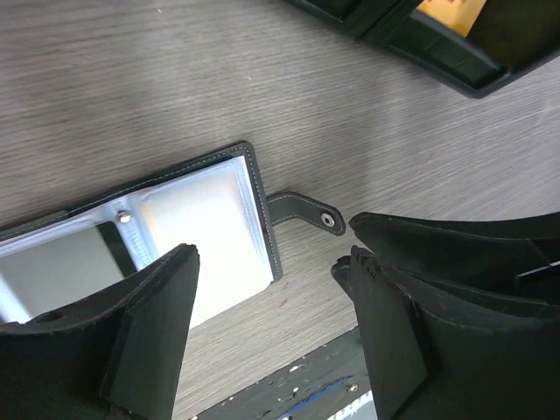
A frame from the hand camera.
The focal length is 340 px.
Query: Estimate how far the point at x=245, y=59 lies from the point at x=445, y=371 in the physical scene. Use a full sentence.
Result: The distance of the point at x=445, y=371 from the point at x=245, y=59 is about 6.6 inches.
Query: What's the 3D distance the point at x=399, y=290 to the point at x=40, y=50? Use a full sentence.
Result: Going straight from the point at x=399, y=290 to the point at x=40, y=50 covers 6.4 inches.
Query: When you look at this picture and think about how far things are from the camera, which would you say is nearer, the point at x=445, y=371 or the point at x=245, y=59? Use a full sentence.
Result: Between the point at x=245, y=59 and the point at x=445, y=371, the nearer to the camera turns out to be the point at x=445, y=371.
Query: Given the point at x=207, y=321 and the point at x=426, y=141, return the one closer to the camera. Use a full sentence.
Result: Between the point at x=207, y=321 and the point at x=426, y=141, the lens is nearest to the point at x=207, y=321.
